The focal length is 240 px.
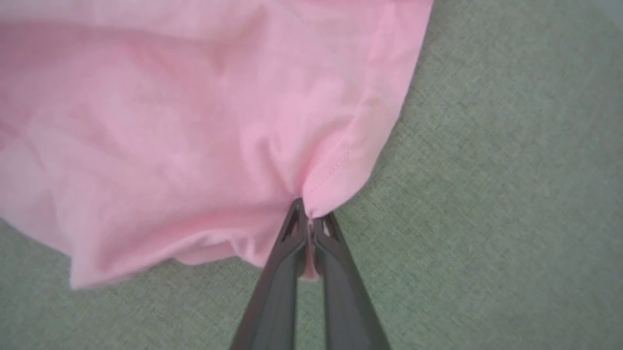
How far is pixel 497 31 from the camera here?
0.127m

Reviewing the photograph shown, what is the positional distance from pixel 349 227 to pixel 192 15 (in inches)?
4.80

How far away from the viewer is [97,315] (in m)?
0.112

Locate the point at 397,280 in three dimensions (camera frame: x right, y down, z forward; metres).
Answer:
(0.043, 0.044, 0.122)

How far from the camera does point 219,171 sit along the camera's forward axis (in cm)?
10.5

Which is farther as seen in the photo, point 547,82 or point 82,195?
point 547,82

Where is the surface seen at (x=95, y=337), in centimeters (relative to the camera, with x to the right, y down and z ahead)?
(-10.6, 7.0, 11.2)

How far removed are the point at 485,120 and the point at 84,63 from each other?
20.0cm

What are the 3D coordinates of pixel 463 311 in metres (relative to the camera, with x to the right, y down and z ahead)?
(0.078, 0.061, 0.122)

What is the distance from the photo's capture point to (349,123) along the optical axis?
0.105 metres

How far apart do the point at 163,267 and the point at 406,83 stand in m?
0.142

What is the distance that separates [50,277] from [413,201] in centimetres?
18.5

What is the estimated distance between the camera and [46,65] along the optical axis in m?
0.104

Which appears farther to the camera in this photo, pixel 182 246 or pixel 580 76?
pixel 580 76

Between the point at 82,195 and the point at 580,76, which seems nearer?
the point at 82,195

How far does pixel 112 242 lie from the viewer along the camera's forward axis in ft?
0.333

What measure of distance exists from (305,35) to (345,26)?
0.75 inches

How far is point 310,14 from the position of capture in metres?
0.108

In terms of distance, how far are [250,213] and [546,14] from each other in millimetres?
201

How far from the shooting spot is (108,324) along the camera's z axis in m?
0.112

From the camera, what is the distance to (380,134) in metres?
0.108
